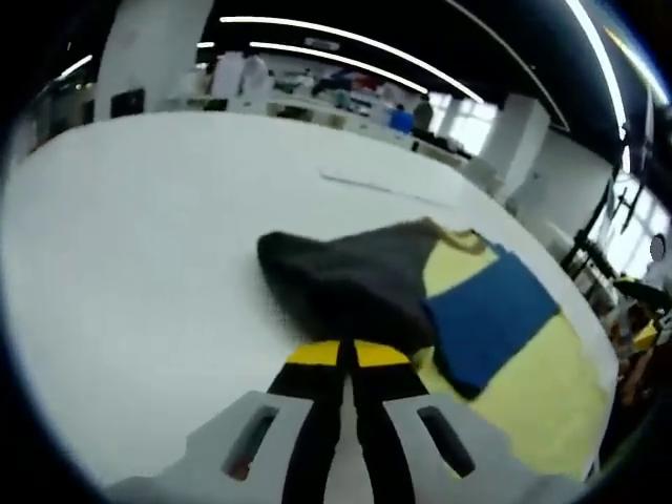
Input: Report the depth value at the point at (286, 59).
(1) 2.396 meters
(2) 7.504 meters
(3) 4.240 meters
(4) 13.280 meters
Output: 3
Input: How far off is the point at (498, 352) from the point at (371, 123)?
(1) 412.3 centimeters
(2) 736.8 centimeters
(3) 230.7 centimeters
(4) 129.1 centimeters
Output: 3
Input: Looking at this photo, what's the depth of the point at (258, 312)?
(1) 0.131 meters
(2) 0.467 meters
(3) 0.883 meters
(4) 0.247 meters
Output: 1
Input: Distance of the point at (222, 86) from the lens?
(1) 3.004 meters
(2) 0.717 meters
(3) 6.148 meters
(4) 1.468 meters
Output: 4
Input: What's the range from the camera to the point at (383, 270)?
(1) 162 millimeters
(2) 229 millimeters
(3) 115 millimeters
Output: 1
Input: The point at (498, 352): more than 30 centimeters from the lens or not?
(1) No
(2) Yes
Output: 1
